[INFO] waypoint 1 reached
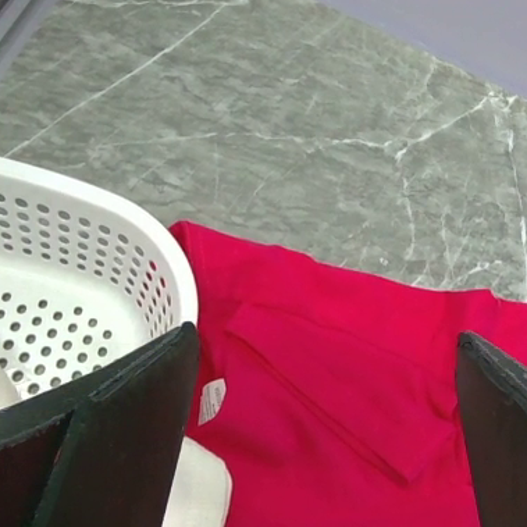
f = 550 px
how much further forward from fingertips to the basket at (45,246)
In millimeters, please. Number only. 145
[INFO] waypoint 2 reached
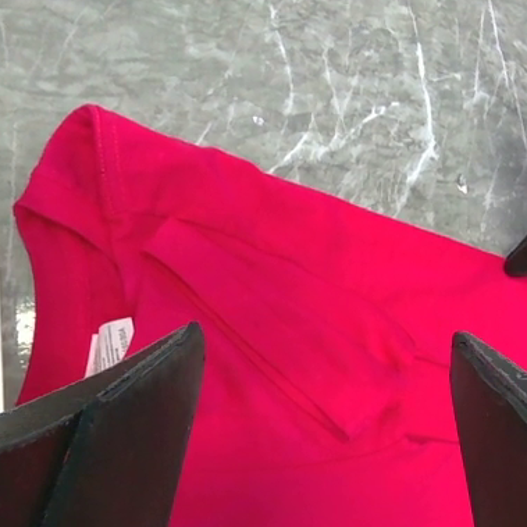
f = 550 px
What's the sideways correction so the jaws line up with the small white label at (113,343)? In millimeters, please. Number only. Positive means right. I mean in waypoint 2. -118
